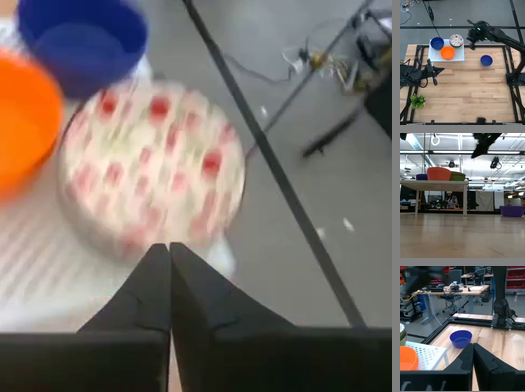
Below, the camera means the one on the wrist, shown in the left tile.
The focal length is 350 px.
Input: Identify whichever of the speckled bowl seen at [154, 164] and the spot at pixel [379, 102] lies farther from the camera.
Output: As for the speckled bowl seen at [154, 164] and the spot at pixel [379, 102], the farther away is the spot at pixel [379, 102].
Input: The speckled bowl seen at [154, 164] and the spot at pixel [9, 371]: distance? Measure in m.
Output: As the crow flies, the speckled bowl seen at [154, 164] to the spot at pixel [9, 371] is 0.20 m.
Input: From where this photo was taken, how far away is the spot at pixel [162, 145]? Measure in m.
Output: The distance from the camera to the spot at pixel [162, 145] is 0.24 m.
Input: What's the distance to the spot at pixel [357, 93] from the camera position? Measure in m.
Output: From the viewpoint of this photo, the spot at pixel [357, 93] is 2.32 m away.
